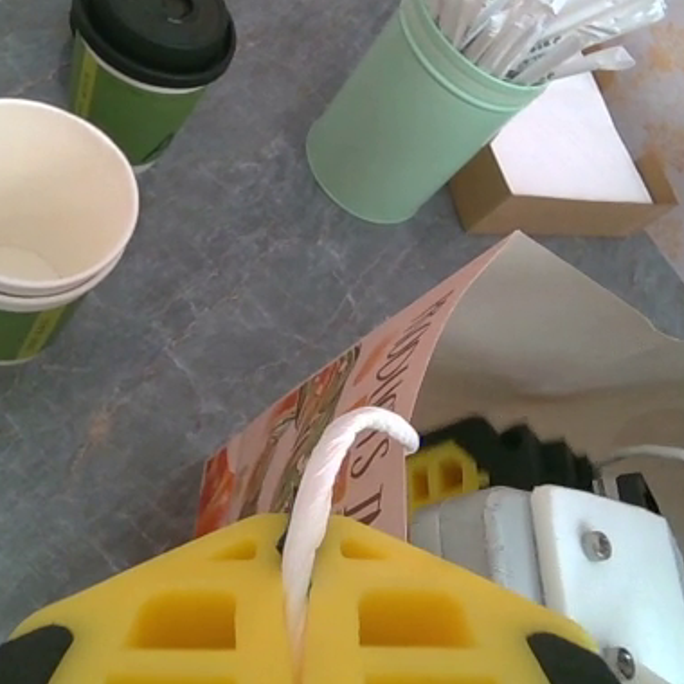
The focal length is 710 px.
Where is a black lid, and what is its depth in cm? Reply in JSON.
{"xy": [150, 17], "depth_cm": 36.5}
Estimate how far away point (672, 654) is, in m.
0.130
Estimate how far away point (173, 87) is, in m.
0.375
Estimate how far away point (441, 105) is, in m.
0.434
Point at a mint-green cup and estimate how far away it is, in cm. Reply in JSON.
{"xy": [414, 112], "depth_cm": 44.5}
